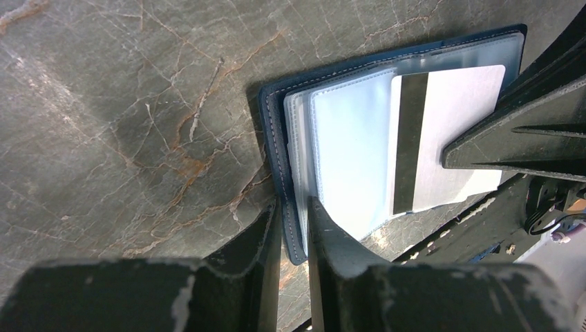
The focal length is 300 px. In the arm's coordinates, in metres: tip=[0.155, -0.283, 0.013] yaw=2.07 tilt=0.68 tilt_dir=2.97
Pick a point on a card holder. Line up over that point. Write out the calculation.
Card holder: pixel (294, 83)
Where the gripper would land: (291, 201)
Gap right in the picture ≈ 0.001 m
Gap up in the picture ≈ 0.059 m
Picture right, in the arm's axes = (cos(yaw), sin(yaw)) = (cos(2.07), sin(2.07)) = (-0.479, 0.878)
Picture up, in the arm's axes = (-sin(yaw), cos(yaw)) = (-0.878, -0.479)
Move = gap right · picture right + gap up · picture up = 0.001 · (-0.479, 0.878) + 0.059 · (-0.878, -0.479) = (-0.052, -0.027) m
Goal = tip + move = (0.155, -0.283) + (-0.052, -0.027) = (0.103, -0.310) m
Length of the move = √((-0.052)² + (-0.027)²) = 0.059 m
Already lined up (within 0.02 m)? 0.059 ≥ 0.02, so no
